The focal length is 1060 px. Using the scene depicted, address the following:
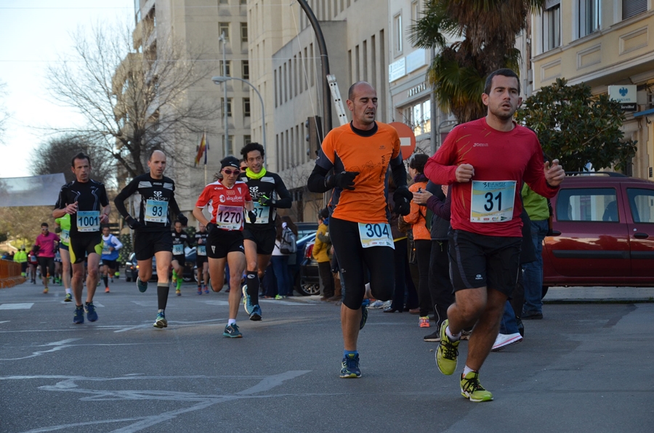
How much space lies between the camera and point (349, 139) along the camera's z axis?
762 cm

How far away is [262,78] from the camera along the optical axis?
7269 cm

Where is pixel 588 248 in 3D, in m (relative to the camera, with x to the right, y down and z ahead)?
(3.62, 0.45, 14.71)

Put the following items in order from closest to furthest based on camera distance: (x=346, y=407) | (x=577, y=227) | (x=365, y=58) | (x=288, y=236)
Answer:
(x=346, y=407) → (x=577, y=227) → (x=288, y=236) → (x=365, y=58)

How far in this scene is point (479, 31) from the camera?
23250 mm

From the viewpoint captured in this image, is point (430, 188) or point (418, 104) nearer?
point (430, 188)

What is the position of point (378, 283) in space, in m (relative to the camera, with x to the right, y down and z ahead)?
(0.37, 0.48, 7.56)

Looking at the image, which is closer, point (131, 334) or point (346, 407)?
point (346, 407)

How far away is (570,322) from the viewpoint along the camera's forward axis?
477 inches

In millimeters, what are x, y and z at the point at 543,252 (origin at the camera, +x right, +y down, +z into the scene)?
(3023, 501, 14836)

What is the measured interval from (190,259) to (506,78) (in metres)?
28.1

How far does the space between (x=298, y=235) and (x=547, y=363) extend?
16008mm

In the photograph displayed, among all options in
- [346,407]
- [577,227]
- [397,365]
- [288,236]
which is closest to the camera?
[346,407]

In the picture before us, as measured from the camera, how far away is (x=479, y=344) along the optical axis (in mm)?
6480

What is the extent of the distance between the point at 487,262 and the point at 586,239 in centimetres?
868

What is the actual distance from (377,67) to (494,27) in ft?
83.7

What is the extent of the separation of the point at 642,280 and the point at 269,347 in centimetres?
671

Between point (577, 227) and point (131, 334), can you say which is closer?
point (131, 334)

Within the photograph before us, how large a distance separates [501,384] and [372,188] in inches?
65.3

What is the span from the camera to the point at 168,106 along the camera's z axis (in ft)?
224

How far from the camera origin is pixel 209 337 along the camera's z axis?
445 inches

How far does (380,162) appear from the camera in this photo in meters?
7.65

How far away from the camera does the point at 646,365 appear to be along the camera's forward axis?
787 centimetres
